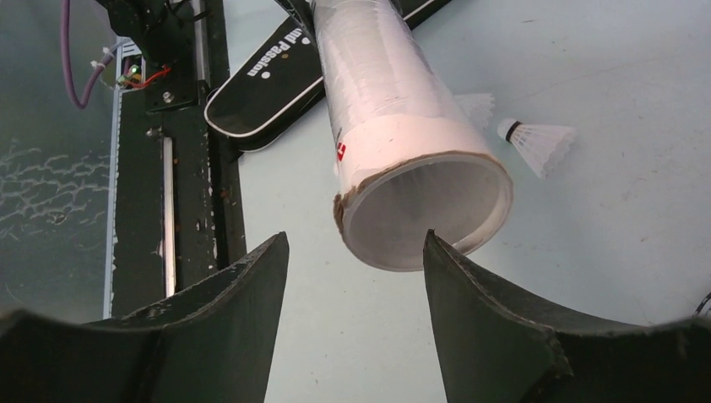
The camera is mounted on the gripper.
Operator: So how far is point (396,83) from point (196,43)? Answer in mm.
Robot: 476 mm.
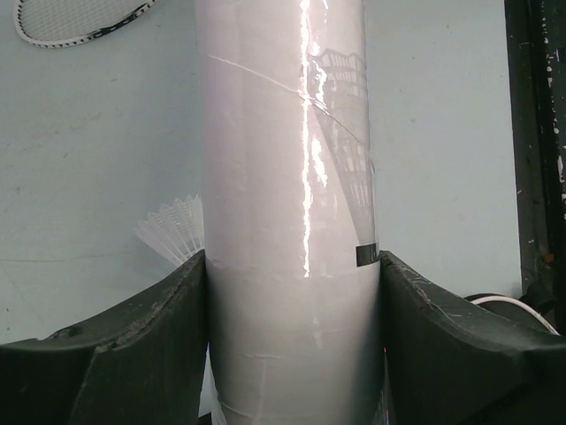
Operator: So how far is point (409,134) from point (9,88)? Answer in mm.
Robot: 490 mm.
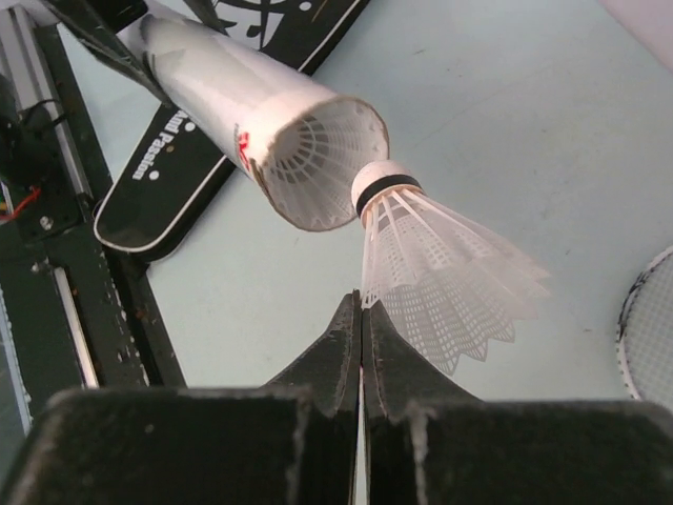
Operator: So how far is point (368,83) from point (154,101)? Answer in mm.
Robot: 288 mm.
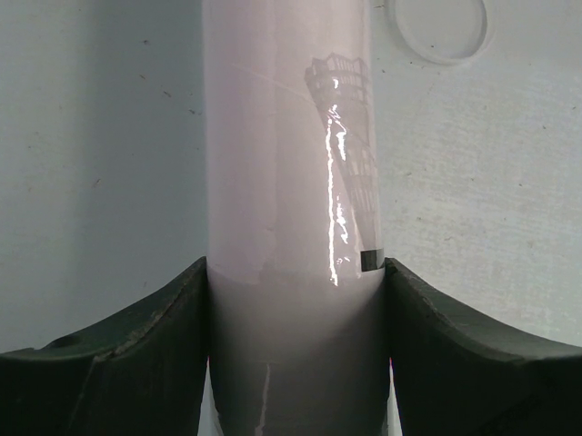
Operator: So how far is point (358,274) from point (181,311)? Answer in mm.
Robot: 50 mm.
